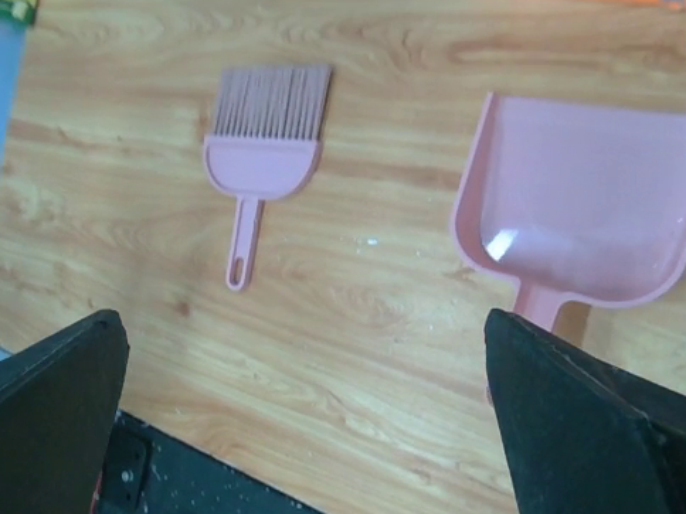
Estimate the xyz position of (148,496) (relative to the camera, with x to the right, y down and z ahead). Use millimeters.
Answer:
(-180, 220, 549)

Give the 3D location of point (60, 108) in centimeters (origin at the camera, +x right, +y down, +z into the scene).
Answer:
(-32.0, -16.8, 66.6)

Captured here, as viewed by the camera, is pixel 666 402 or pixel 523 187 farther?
pixel 523 187

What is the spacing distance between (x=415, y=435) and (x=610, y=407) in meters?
0.363

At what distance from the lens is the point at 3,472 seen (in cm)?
8.9

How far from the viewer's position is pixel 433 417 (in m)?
0.433

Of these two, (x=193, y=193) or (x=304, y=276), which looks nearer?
(x=304, y=276)

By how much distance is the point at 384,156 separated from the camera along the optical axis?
1.532ft

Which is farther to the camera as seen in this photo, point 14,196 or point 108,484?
point 14,196

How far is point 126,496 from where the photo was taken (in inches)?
22.02

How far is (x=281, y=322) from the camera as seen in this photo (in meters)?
0.501

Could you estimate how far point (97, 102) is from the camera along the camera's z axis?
0.636 meters

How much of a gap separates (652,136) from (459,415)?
21.7 centimetres

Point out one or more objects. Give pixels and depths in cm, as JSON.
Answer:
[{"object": "dustpan", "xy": [591, 200], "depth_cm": 39.5}]

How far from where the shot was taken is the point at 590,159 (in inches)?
15.65

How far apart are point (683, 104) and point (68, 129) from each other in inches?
22.96

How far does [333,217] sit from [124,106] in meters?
0.284

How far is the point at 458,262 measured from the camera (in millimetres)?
434
